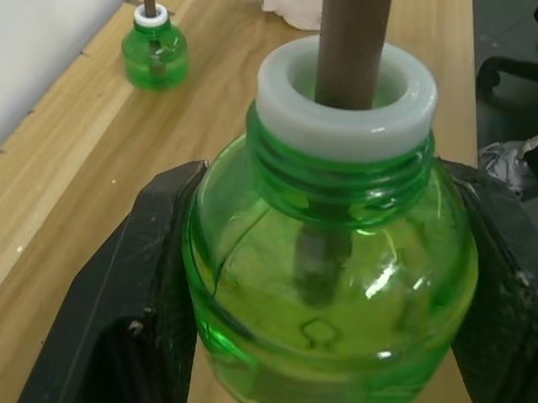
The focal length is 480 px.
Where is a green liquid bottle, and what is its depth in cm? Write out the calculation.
Location: (154, 49)
Endpoints: (154, 17), (154, 88)
Span in pixels = 88 − 17 = 71 px
True span ≈ 4.9 cm
Distance = focal length × true span ÷ span in pixels = 480 × 4.9 ÷ 71 = 33.1 cm
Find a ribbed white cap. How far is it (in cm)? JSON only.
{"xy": [347, 136], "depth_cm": 5.6}
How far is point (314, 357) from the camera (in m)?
0.064
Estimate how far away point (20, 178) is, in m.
0.289
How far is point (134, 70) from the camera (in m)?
0.329
